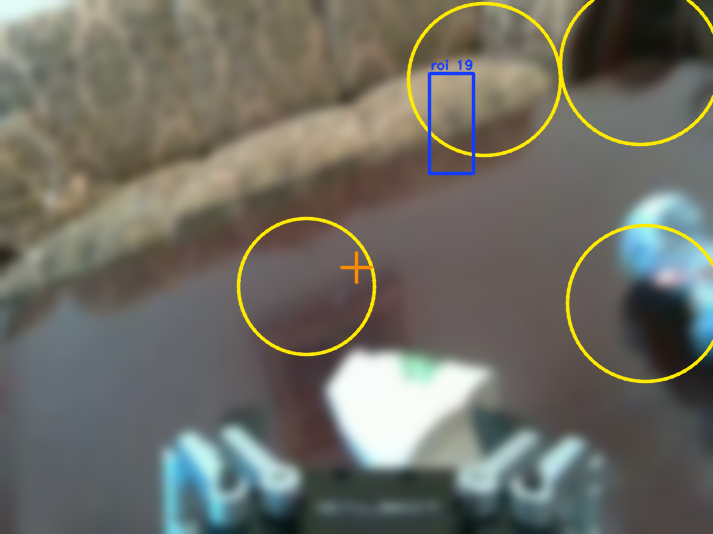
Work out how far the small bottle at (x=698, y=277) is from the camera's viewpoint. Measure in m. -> 0.31 m
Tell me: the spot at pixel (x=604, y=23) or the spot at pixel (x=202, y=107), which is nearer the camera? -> the spot at pixel (x=604, y=23)
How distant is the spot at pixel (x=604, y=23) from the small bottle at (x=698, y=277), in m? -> 1.06 m
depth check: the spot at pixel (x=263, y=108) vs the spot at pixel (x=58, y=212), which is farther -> the spot at pixel (x=263, y=108)
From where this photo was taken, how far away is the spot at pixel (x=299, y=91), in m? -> 1.68 m
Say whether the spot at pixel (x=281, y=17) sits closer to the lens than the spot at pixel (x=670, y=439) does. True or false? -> false
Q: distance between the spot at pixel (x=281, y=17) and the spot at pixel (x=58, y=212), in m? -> 0.91 m
